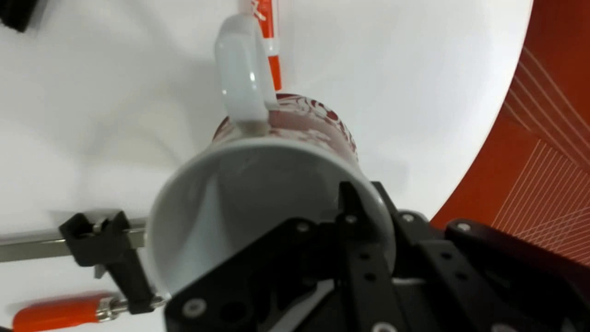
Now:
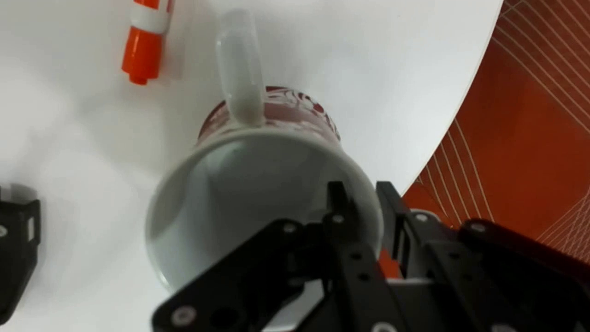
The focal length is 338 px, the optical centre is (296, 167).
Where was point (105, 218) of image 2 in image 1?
hidden
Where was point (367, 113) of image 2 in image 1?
[447, 56]
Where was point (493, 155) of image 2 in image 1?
[564, 56]
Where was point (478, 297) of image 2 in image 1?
on the gripper
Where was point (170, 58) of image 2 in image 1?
[284, 70]
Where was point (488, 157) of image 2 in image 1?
[559, 60]
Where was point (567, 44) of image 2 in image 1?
out of view
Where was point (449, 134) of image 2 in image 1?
hidden
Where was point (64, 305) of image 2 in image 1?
hidden
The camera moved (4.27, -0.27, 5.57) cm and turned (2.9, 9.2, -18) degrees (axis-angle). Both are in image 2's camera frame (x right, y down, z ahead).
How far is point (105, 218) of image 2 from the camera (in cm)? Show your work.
Same point in image 1: hidden, so can't triangulate
Depth ≈ 22.5 cm
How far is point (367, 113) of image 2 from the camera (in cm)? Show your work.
Same point in image 1: (447, 56)
Lens distortion: small
Corrected for the turn = (447, 56) rotated by (-2.9, -9.2, 18) degrees = (407, 121)
Parallax in x = 407 - 367 = 40 px
Pixels from centre = 407 - 296 = 111 px
Depth = (focal length · move right - pixels from centre · move ahead) / parallax = (338 · 4.27 - 111 · 5.57) / 40 = (1443.26 - 618.27) / 40 = 824.99 / 40 = 20.6 cm
